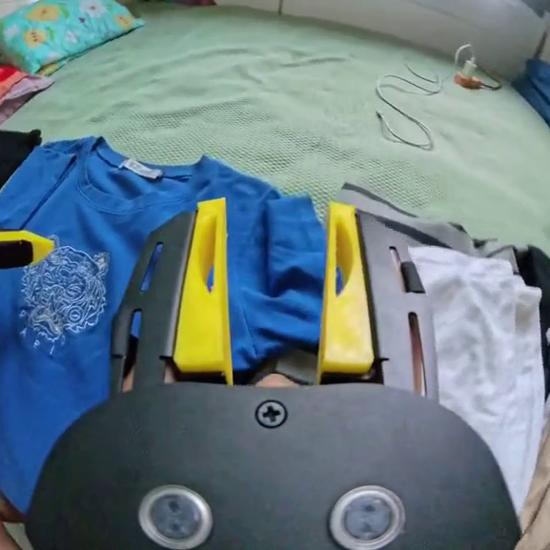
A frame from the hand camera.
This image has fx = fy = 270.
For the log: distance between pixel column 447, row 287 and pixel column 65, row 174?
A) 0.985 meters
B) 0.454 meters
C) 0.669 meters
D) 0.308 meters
B)
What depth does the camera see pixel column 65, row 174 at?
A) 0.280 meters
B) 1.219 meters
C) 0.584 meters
A)
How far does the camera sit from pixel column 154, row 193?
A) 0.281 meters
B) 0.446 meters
A)
